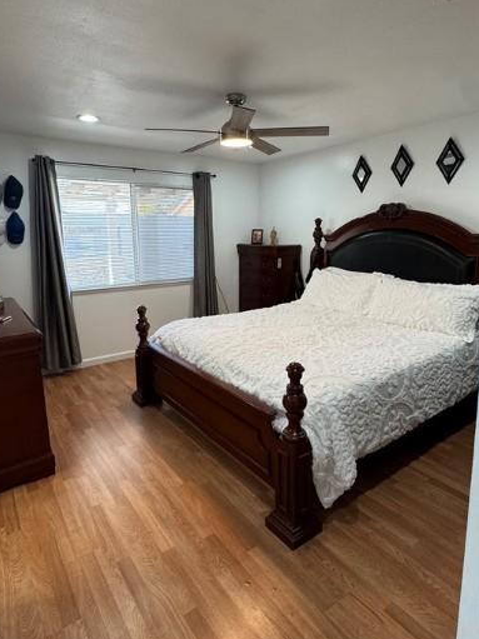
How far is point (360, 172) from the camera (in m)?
4.102
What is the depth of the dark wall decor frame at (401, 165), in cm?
372.7
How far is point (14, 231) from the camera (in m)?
3.682
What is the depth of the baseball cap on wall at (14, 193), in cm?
362.1
